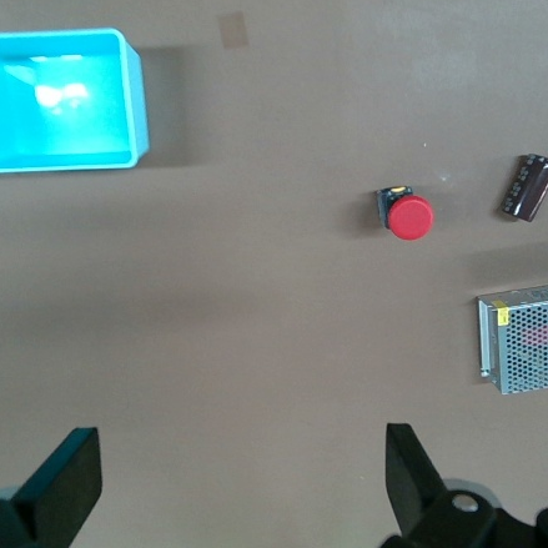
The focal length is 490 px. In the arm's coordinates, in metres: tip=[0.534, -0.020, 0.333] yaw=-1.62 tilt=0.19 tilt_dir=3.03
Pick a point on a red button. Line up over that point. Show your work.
Red button: pixel (410, 214)
Spot straight below the gripper: (269, 223)
Error right in the picture: about 0.123 m
Error up in the picture: about 0.022 m
Picture right, in the arm's axes = (cos(yaw), sin(yaw)) = (cos(-1.62), sin(-1.62)) = (-0.049, -0.999)
Picture up, in the arm's axes = (-sin(yaw), cos(yaw)) = (0.999, -0.049)
Move = error right * picture right + error up * picture up = 0.123 * (-0.049, -0.999) + 0.022 * (0.999, -0.049) = (0.016, -0.124) m
Goal = tip + move = (0.534, -0.020) + (0.016, -0.124) = (0.550, -0.144) m
Distance to move = sqrt(0.016^2 + (-0.124)^2) = 0.125 m
Lined up before the move (within 0.02 m)? 0.125 >= 0.02, so no
